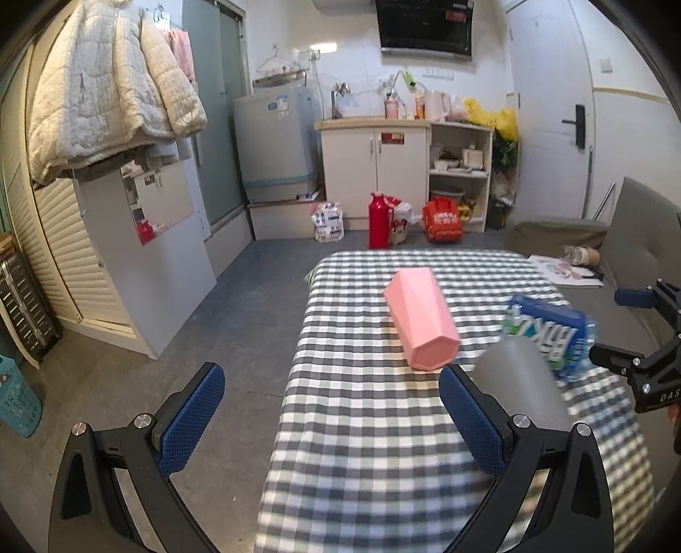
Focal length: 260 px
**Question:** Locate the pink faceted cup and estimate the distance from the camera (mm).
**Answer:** [421, 323], 218 mm

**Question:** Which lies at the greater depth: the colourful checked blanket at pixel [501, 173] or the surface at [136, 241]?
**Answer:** I'd need a view that shows the colourful checked blanket, and this one doesn't.

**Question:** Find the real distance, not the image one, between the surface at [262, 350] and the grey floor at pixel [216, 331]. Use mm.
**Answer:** 268 mm

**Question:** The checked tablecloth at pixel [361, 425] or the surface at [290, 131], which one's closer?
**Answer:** the checked tablecloth at pixel [361, 425]

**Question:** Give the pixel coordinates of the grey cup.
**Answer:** [523, 383]

